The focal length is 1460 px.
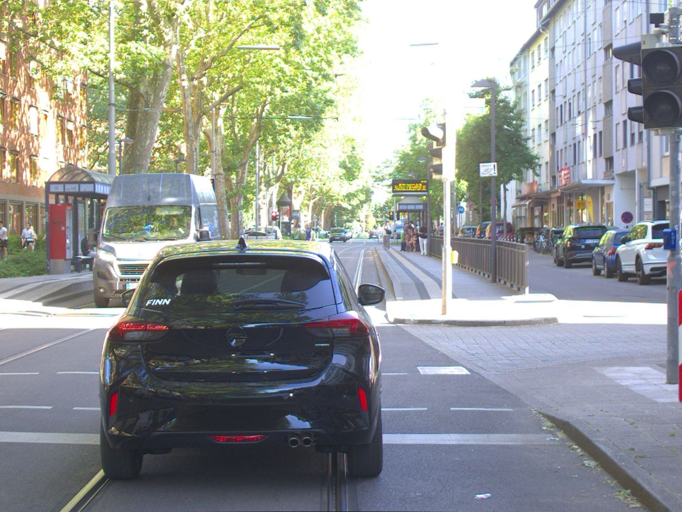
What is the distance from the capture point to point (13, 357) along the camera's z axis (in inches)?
683

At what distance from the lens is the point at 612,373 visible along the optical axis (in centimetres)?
1505

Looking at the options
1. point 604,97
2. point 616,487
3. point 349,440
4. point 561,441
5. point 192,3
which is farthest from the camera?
point 604,97

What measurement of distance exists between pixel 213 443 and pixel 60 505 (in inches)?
38.1

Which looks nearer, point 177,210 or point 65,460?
point 65,460

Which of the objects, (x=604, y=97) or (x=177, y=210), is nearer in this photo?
(x=177, y=210)

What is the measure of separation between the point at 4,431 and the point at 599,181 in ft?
217

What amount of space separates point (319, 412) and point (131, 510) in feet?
3.82

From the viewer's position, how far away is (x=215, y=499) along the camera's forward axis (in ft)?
27.1

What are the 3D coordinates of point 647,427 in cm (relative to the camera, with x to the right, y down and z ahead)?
(207, 115, 992)

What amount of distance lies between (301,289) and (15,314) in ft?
57.1

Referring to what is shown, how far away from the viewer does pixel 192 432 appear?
8.10m

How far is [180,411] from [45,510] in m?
0.93

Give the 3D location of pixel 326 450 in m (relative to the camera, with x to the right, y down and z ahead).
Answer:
(-0.09, 1.11, 8.41)

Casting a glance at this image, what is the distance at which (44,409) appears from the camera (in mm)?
12206

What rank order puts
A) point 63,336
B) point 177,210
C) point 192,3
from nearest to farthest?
point 63,336, point 177,210, point 192,3

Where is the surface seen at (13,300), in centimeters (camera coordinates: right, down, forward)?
(-634, 85, 2813)

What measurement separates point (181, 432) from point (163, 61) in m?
51.5

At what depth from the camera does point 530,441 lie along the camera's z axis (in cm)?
1049

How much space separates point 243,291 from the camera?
27.6ft

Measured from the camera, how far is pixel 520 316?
22.5m

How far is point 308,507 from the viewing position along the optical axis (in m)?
8.08

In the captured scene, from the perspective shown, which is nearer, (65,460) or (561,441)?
(65,460)
